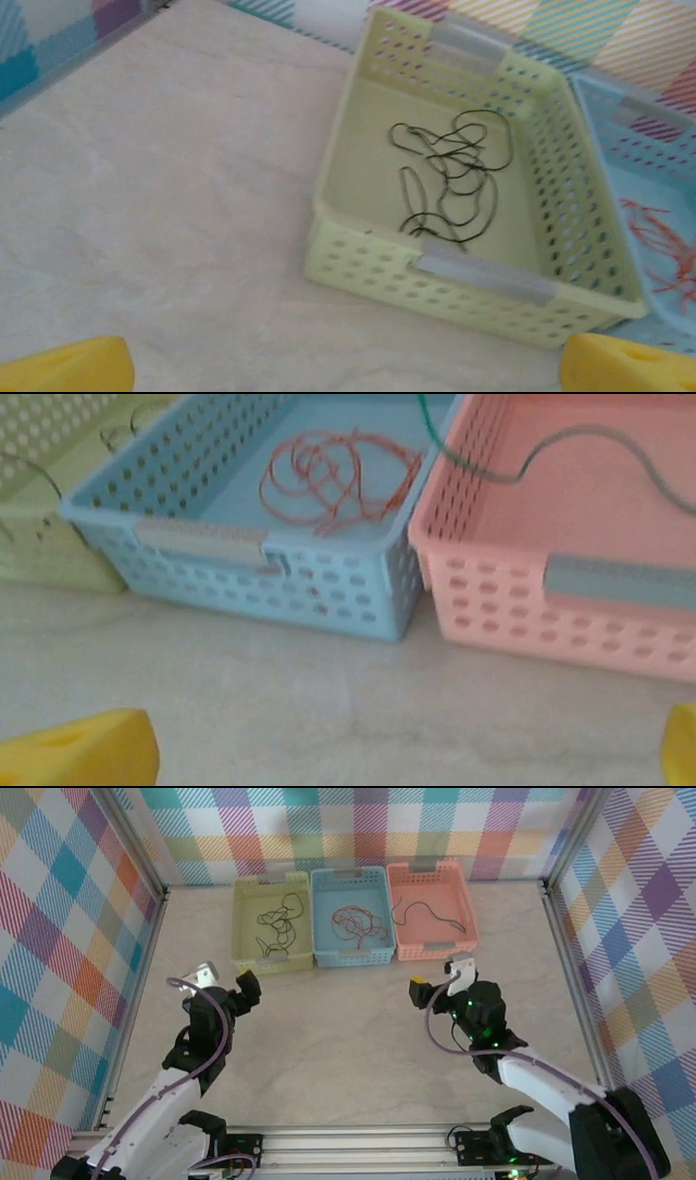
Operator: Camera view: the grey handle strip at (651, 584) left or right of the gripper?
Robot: right
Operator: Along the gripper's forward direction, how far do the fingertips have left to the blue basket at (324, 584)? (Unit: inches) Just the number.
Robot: 6.9
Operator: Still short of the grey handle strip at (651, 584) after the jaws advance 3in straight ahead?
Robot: yes
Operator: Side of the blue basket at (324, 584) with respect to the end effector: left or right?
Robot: left
